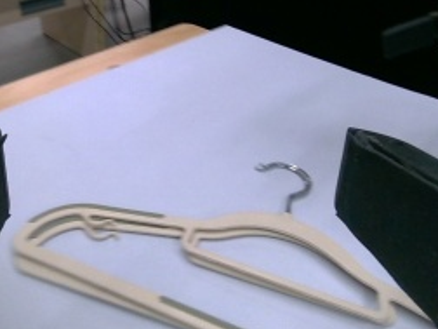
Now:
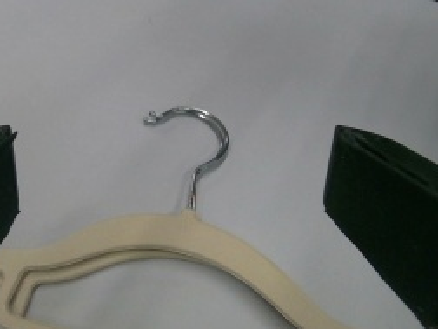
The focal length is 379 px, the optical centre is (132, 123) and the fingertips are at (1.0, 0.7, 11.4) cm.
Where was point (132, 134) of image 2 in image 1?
[249, 175]
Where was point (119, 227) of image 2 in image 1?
[245, 216]
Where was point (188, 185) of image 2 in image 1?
[285, 202]
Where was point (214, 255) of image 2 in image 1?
[304, 236]
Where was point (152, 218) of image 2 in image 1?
[264, 214]
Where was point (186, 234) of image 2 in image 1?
[286, 224]
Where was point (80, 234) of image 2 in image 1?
[224, 217]
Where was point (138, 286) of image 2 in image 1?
[257, 249]
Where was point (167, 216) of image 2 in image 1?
[274, 215]
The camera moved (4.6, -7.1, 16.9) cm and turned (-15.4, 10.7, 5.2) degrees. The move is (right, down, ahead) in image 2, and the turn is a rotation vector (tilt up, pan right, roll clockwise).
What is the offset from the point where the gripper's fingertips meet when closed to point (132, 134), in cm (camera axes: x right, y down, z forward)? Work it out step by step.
Same point in image 1: (249, 175)
Lens distortion: small
Corrected for the turn = (249, 175) rotated by (15.4, -10.7, -5.2) degrees = (174, 65)
Shift in y = 65 - 134 = -69 px
Pixels from centre = 65 - 123 = -58 px
Depth = (focal length * move down - pixels from centre * move ahead) / shift = (379 * (-7.1) - (-58) * 16.9) / (-69) = (-2690.9 - (-980.2)) / (-69) = -1710.7 / (-69) = 24.8 cm
Right of the camera = (x - centre x) * depth / focal length = (132 - 132) * 24.8 / 379 = 0.0 cm
Down from the camera = (y - centre y) * depth / focal length = (134 - 123) * 24.8 / 379 = 0.7 cm
Offset = (right, down, depth) - fingertips = (0.0, 0.7, 24.8) - (1.0, 0.7, 11.4) = (-1.0, 0.0, 13.4) cm
Would the fingertips close on that exact spot? no
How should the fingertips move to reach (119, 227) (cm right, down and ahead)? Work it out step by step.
Same point in image 1: (245, 216)
Lens distortion: small
Corrected for the turn = (245, 216) rotated by (15.4, -10.7, -5.2) degrees = (172, 104)
Shift in y = 104 - 227 = -123 px
Pixels from centre = 104 - 123 = -19 px
Depth = (focal length * move down - pixels from centre * move ahead) / shift = (379 * (-7.1) - (-19) * 16.9) / (-123) = (-2690.9 - (-321.1)) / (-123) = -2369.8 / (-123) = 19.3 cm
Right of the camera = (x - centre x) * depth / focal length = (119 - 132) * 19.3 / 379 = -0.7 cm
Down from the camera = (y - centre y) * depth / focal length = (227 - 123) * 19.3 / 379 = 5.3 cm
Offset = (right, down, depth) - fingertips = (-0.7, 5.3, 19.3) - (1.0, 0.7, 11.4) = (-1.7, 4.6, 7.9) cm
Would the fingertips close on that exact spot? no
